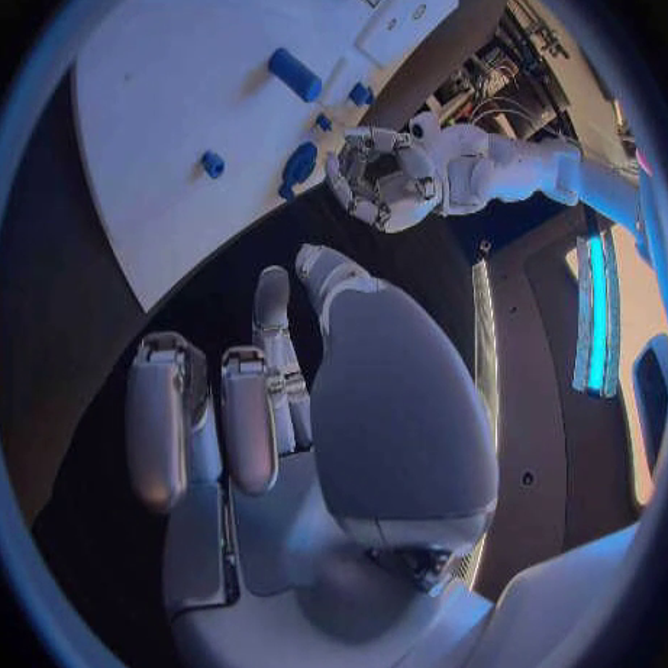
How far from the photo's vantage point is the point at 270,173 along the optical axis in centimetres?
20.3

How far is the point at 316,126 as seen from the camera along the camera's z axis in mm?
195

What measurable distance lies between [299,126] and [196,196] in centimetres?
12.9

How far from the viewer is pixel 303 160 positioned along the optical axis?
220 millimetres

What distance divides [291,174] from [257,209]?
64 mm

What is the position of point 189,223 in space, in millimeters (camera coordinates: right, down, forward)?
(-136, -84, 143)

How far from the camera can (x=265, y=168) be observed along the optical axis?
0.19m

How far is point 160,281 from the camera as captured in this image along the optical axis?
0.514ft

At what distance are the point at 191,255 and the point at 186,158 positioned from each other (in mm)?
117

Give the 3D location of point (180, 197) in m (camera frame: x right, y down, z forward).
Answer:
(-0.119, -0.086, 0.110)

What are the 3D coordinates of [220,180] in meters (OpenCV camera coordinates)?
(-0.102, -0.113, 0.140)

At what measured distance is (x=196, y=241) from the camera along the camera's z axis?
174 mm

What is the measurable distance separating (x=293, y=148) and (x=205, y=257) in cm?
15.9

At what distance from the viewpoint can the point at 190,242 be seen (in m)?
0.17

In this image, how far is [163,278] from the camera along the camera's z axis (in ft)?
0.52

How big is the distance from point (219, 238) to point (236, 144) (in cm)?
11.9

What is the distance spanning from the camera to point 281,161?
0.668ft
